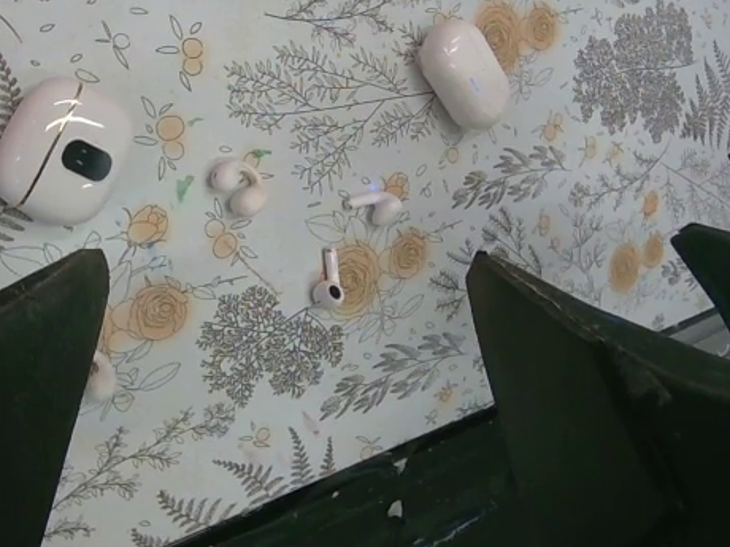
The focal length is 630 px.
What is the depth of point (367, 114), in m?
0.33
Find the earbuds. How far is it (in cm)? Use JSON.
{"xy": [330, 279], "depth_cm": 32.0}
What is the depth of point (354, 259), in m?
0.34
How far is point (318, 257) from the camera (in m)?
0.32
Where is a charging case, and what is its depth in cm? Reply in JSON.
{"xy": [462, 73], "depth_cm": 33.1}
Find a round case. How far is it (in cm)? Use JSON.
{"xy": [61, 149], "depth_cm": 22.8}
